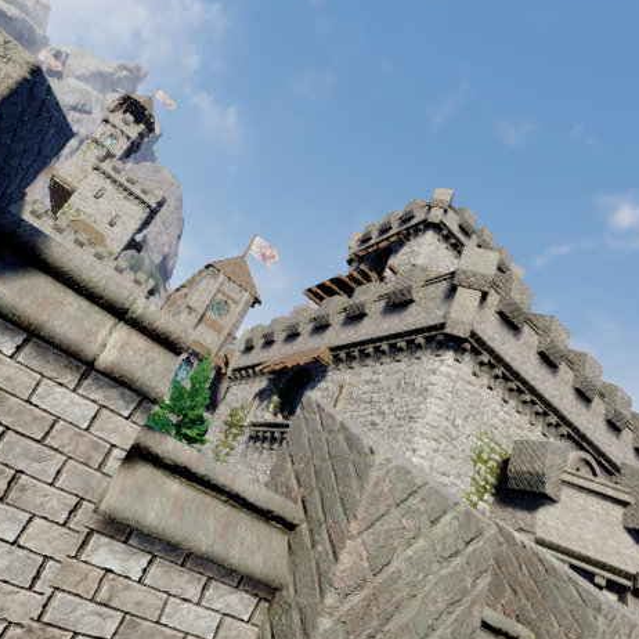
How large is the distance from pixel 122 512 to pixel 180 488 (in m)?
0.40

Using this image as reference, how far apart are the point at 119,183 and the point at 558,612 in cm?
7691

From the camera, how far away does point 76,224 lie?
63410mm

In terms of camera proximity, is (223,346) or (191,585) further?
(223,346)

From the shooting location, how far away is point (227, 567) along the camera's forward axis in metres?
2.53

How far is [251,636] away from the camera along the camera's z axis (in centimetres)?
259

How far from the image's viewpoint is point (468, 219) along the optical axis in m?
36.1

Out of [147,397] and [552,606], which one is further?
[552,606]

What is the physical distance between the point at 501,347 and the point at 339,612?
17041 mm

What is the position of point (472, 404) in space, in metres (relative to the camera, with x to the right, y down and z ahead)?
(5.69, 3.25, 16.85)

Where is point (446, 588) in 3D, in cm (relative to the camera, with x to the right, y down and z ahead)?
(83, 179, 290)

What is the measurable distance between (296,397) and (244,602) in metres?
22.8

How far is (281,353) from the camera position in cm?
2739

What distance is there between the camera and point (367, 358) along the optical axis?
67.0ft

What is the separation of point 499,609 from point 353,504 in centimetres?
312

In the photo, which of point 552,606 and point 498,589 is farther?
point 498,589

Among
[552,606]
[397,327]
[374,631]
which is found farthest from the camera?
[397,327]

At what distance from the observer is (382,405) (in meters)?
17.7

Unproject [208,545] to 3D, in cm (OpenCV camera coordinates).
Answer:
(-65, 132, 246)

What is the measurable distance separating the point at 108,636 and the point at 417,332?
16972 millimetres

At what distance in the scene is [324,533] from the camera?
107 inches

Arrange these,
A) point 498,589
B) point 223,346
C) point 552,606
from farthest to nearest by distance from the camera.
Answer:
1. point 223,346
2. point 498,589
3. point 552,606

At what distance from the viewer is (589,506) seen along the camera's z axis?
15189 mm
